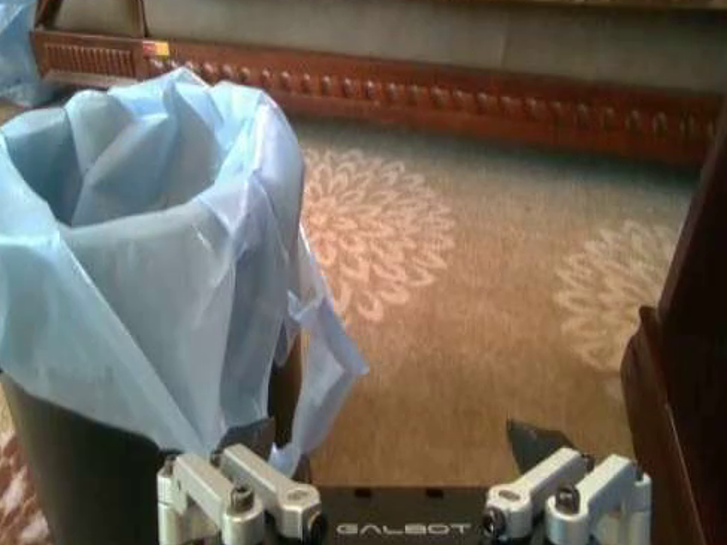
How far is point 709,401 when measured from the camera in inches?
17.58

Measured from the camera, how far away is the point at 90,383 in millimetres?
249

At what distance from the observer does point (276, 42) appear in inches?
34.50

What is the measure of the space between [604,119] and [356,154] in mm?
446

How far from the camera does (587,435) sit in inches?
20.34

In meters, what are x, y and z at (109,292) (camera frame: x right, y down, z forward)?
(-0.125, 0.007, 0.238)

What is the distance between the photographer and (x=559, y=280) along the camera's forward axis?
696 millimetres

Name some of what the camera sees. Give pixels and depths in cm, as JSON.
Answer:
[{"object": "bag", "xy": [134, 250], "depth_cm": 23.6}]

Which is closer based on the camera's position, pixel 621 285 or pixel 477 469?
pixel 477 469

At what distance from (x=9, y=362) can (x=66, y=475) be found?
7.3 cm

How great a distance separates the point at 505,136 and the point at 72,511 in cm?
73.4

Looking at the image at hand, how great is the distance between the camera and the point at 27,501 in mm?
460

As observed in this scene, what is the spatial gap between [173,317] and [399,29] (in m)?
0.678

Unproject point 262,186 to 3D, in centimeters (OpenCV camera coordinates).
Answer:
(-5.5, -3.5, 26.6)

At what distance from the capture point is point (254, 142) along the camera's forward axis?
0.286m

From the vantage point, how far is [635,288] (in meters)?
0.679

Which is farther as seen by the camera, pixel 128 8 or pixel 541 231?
pixel 128 8

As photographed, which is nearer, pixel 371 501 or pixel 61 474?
pixel 371 501
